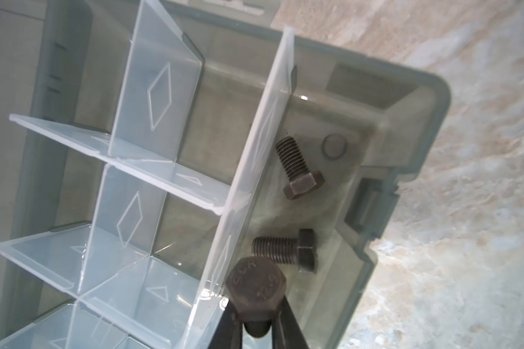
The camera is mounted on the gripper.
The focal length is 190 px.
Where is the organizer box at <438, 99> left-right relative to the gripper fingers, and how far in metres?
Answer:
right by 0.075 meters
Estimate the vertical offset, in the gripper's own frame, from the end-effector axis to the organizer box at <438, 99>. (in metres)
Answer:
up by 0.082 meters
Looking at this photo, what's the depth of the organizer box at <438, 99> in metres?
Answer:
0.079 meters
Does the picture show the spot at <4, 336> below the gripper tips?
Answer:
yes
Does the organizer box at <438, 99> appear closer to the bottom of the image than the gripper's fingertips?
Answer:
no
